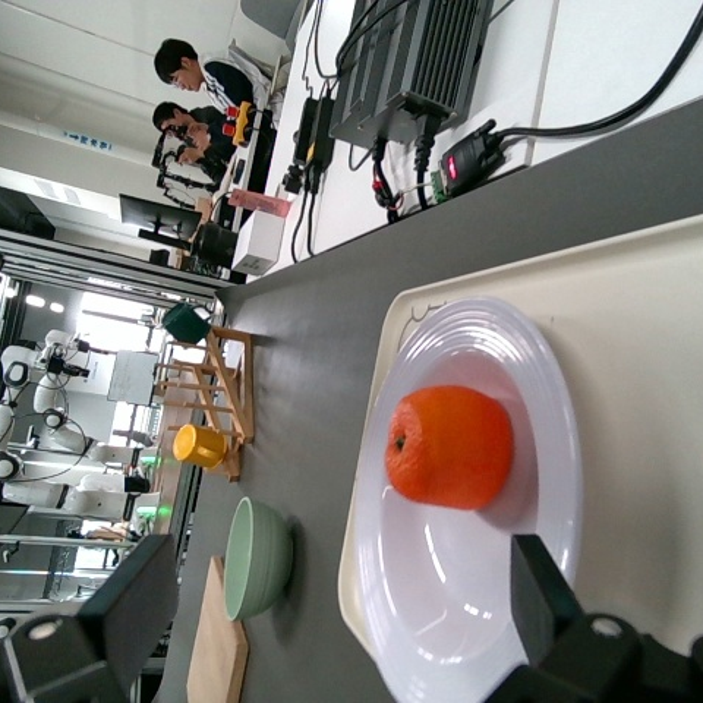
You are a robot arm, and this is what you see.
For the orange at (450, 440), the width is 0.068 m.
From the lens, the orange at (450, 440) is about 0.294 m away.
